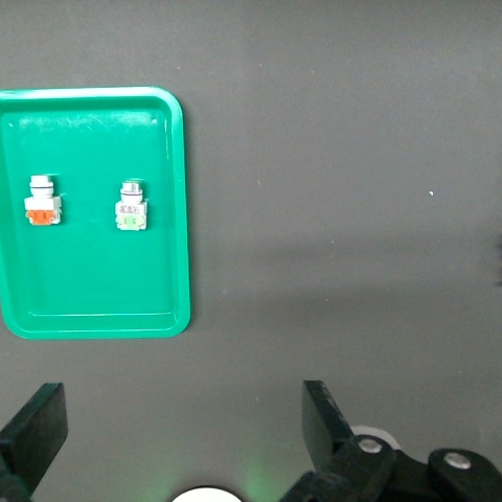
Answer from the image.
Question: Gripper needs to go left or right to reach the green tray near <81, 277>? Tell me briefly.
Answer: Left, I think.

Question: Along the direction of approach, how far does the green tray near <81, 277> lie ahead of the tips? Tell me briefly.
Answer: 414 mm forward.

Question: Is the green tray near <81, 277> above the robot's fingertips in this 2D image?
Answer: Yes.

